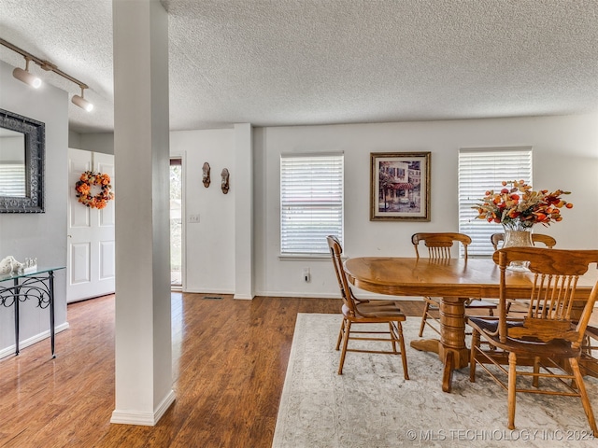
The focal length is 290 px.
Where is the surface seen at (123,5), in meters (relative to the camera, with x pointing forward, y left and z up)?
(1.52, 0.93, 1.16)

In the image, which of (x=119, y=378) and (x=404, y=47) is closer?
(x=119, y=378)

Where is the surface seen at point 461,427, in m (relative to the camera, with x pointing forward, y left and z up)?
(1.53, -0.87, -1.09)

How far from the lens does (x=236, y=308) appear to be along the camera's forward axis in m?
3.54

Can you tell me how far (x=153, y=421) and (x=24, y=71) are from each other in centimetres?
265

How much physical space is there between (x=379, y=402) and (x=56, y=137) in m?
3.65

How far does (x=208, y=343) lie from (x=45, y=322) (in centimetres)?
161

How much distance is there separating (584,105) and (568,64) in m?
1.31

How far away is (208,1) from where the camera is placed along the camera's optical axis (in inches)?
67.5

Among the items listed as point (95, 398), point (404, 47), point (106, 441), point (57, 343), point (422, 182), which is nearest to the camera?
point (106, 441)

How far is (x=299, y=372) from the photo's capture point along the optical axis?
2.07 meters

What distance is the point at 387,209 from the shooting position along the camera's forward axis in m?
3.88

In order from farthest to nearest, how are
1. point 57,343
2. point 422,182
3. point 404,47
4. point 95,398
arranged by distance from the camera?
1. point 422,182
2. point 57,343
3. point 404,47
4. point 95,398

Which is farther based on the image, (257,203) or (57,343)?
(257,203)

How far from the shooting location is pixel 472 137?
3756mm

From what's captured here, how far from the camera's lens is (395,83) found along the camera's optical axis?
2734 millimetres

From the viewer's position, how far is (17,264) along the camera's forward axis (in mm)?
2246

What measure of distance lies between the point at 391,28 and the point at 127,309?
94.9 inches

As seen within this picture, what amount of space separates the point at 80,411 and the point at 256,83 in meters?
2.81

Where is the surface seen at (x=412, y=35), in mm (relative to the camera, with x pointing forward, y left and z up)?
(2006, -798, 1329)

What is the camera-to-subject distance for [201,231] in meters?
4.23

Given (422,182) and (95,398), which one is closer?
(95,398)

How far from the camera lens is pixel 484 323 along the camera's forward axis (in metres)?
1.82
